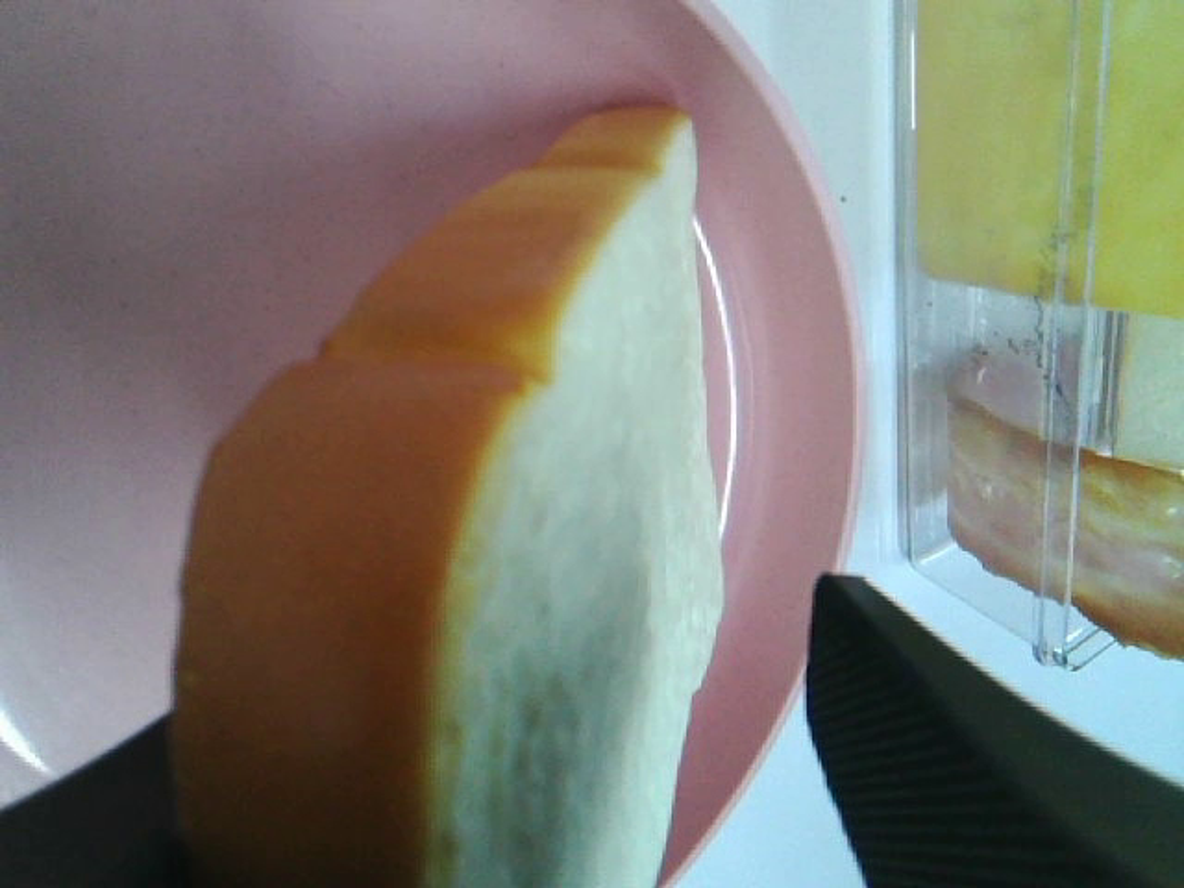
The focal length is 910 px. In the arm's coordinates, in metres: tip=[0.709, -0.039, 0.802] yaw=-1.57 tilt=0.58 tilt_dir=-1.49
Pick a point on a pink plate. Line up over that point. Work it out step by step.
Pink plate: at (219, 161)
Going straight down, the gripper lands at: (406, 487)
Offset right in the picture ~ -0.027 m
Offset up in the picture ~ 0.058 m
Picture right, in the arm's axes = (cos(yaw), sin(yaw)) = (cos(-1.57), sin(-1.57)) = (0.001, -1.000)
Picture up, in the arm's axes = (-sin(yaw), cos(yaw)) = (1.000, 0.001)
Move = offset right * picture right + offset up * picture up = -0.027 * (0.001, -1.000) + 0.058 * (1.000, 0.001) = (0.058, 0.027) m
Target = tip + move = (0.709, -0.039) + (0.058, 0.027) = (0.767, -0.012) m
Length of the move = sqrt(0.058**2 + 0.027**2) = 0.064 m
Lined up before the move (within 0.02 m)? 0.064 >= 0.02, so no
